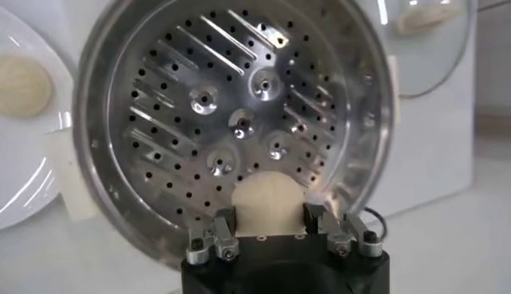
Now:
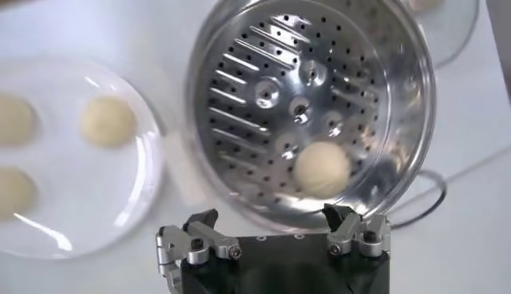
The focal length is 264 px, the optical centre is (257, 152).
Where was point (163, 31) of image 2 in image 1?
out of view
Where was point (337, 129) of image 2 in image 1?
[282, 153]
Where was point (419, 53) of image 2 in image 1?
[385, 90]
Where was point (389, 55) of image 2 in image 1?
[356, 81]
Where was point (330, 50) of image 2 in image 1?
[291, 62]
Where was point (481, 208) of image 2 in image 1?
[421, 244]
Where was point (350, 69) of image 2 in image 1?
[309, 88]
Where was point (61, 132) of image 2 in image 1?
out of view
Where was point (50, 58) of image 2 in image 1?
out of view
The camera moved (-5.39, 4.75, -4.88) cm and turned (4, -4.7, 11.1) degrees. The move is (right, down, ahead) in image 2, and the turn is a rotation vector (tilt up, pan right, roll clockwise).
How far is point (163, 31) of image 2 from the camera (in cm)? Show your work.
In image 1: out of view, so can't triangulate
Depth: about 44.4 cm
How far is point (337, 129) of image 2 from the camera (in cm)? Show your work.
In image 1: (282, 153)
Lens distortion: small
Without the rotation = (282, 153) rotated by (-4, 4.7, -11.1) degrees = (306, 164)
Parallax in y = 164 - 129 = 35 px
Pixels from centre = 164 - 152 = 12 px
Depth = (focal length * move down - pixels from centre * move ahead) / parallax = (264 * 4.75 - 12 * (-4.88)) / 35 = (1254 - (-58.56)) / 35 = 1312.56 / 35 = 37.5 cm
